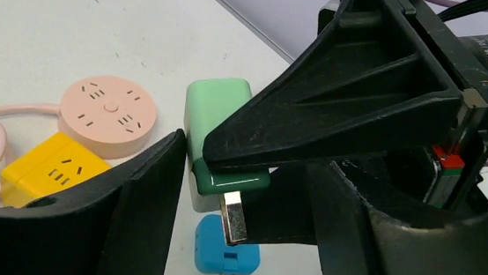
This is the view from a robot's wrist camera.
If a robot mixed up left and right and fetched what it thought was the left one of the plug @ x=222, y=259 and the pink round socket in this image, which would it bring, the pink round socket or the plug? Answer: the plug
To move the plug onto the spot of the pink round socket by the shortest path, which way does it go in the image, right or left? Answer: left
